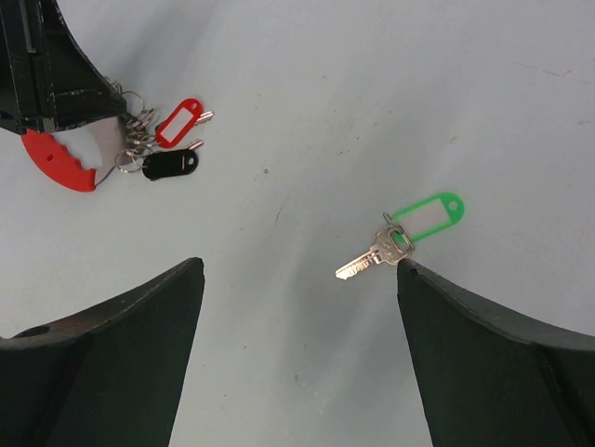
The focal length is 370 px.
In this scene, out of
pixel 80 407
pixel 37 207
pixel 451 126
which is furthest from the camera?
pixel 37 207

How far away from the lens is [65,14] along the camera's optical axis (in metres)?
0.379

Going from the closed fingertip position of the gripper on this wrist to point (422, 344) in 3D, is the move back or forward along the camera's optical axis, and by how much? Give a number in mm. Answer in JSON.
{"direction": "back", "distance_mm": 32}

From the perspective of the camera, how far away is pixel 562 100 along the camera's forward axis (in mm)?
235

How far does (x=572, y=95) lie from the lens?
234 millimetres

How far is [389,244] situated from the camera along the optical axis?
0.236m

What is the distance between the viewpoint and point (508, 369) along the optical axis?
6.9 centimetres

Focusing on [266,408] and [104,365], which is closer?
[104,365]

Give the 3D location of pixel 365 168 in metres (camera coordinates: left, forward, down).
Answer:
(-0.045, 0.255, -0.040)

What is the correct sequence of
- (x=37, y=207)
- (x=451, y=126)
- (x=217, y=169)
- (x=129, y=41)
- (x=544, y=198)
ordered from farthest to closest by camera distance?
(x=129, y=41) > (x=37, y=207) > (x=217, y=169) > (x=451, y=126) > (x=544, y=198)

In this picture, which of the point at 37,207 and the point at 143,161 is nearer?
the point at 143,161

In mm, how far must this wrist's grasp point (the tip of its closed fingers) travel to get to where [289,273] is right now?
100

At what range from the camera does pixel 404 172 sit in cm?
24.7

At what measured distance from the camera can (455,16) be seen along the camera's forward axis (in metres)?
0.270

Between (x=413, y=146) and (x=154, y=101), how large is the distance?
224 millimetres

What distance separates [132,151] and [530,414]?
1.050 ft

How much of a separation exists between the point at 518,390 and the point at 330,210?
19.3 centimetres

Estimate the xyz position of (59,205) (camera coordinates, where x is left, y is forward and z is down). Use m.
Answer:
(0.212, 0.314, -0.018)

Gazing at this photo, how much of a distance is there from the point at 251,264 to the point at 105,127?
19.1 cm

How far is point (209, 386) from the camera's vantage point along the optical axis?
0.241 meters

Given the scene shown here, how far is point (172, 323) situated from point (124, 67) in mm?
314

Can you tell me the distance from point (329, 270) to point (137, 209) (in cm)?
16.5

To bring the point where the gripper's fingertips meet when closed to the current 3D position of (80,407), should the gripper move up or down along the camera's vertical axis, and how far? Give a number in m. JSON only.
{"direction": "down", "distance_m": 0.018}

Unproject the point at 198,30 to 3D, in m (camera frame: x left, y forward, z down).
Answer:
(0.094, 0.329, -0.178)

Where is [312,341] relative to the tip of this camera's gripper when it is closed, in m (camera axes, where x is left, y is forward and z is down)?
(-0.008, 0.083, 0.057)

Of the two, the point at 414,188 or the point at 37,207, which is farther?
the point at 37,207

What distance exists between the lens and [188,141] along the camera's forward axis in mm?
298
